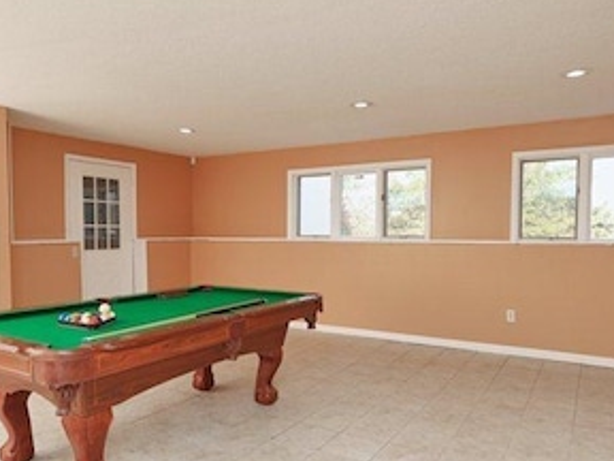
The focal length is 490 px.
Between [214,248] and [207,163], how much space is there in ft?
4.07

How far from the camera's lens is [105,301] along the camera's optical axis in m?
3.22

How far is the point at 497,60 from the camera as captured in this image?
327 cm

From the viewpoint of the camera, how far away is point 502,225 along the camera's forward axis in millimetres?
5107

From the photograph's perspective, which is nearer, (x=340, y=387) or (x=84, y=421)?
(x=84, y=421)

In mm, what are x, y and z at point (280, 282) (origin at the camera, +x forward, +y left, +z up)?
(6391, 375, -707)

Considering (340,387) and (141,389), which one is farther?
(340,387)

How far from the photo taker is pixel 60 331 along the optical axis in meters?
2.47

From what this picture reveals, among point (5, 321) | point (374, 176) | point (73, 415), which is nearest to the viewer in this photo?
point (73, 415)

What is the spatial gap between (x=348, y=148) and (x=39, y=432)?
4.40 meters

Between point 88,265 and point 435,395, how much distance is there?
4253 millimetres

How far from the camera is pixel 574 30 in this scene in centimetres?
281

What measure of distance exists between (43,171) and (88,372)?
4030 mm

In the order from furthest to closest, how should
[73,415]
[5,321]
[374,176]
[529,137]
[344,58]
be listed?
[374,176]
[529,137]
[344,58]
[5,321]
[73,415]

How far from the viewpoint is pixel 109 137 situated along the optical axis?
18.5ft

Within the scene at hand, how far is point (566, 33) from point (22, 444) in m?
3.68

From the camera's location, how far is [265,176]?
6.62m

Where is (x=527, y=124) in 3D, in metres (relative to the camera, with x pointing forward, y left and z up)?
(5.00, -2.15, 1.02)

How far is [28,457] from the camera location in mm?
2484

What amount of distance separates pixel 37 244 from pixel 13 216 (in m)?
0.36

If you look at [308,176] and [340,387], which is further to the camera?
[308,176]

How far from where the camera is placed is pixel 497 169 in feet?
16.9

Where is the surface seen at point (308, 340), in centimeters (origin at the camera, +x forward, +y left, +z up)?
(558, 1, -128)
